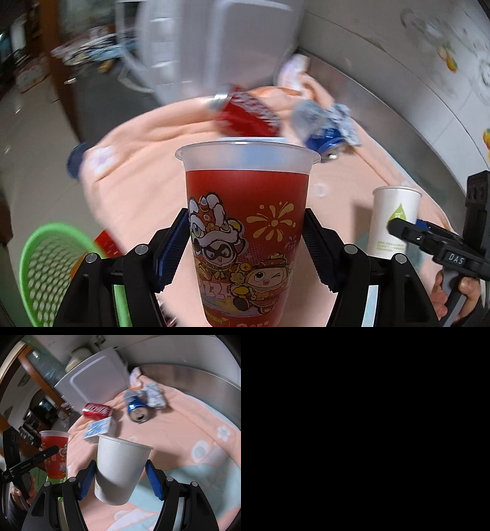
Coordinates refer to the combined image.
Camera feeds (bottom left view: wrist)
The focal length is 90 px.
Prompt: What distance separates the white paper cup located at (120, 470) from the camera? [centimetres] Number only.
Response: 9.0

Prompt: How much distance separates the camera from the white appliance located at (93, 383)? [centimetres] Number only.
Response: 32.4

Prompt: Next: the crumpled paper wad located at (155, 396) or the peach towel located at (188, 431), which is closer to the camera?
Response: peach towel

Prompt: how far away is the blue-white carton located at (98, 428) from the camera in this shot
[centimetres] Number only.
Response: 28.3

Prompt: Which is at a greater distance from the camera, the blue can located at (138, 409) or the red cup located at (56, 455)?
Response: blue can

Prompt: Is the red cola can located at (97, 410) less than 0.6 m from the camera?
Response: yes

